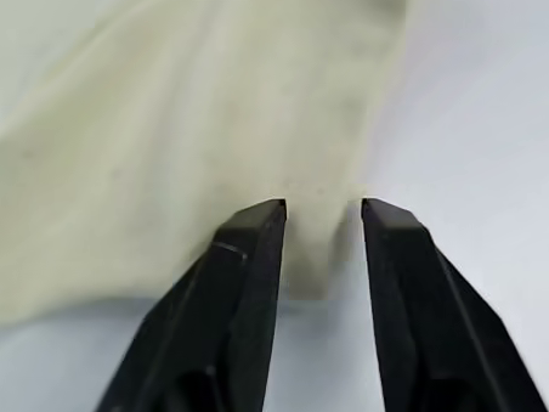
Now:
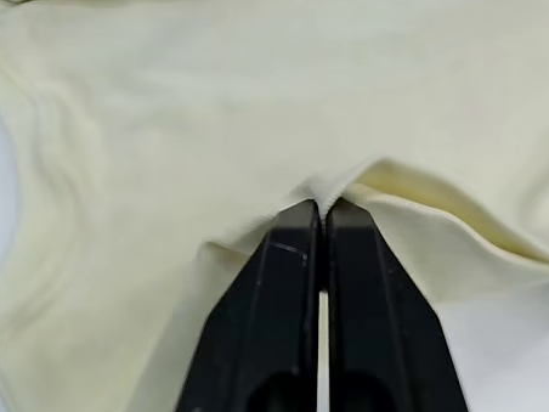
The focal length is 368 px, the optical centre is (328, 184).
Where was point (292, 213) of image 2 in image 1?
on the gripper
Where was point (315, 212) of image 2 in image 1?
on the gripper
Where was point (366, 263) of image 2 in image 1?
on the gripper
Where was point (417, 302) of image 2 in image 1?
on the gripper
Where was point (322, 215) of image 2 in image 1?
on the gripper
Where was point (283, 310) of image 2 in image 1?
on the gripper
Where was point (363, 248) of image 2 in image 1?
on the gripper
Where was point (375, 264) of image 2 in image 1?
on the gripper
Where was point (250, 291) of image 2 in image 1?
on the gripper
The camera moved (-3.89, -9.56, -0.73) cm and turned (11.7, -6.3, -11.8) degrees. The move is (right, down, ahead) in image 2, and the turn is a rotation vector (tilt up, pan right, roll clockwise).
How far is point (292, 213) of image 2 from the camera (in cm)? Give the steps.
Match in image 1: it moves with the camera, so can't triangulate
Depth ≈ 8.4 cm
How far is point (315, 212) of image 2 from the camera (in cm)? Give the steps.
Match in image 1: it moves with the camera, so can't triangulate
Depth ≈ 8.6 cm
